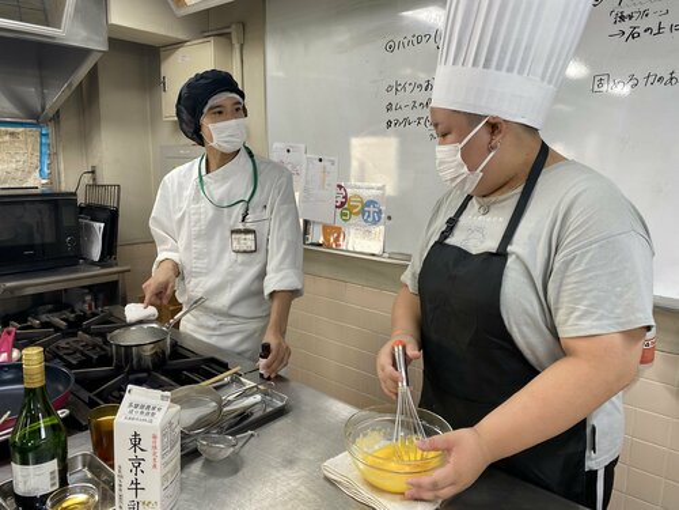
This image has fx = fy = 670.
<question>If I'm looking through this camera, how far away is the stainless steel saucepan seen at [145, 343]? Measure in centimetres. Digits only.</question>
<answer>169.1</answer>
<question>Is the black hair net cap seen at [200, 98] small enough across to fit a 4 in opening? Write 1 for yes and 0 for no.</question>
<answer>0</answer>
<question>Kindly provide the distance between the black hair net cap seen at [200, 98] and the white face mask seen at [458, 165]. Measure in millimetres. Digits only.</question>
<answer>991</answer>
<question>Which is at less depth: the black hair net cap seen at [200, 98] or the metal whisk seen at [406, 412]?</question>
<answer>metal whisk</answer>
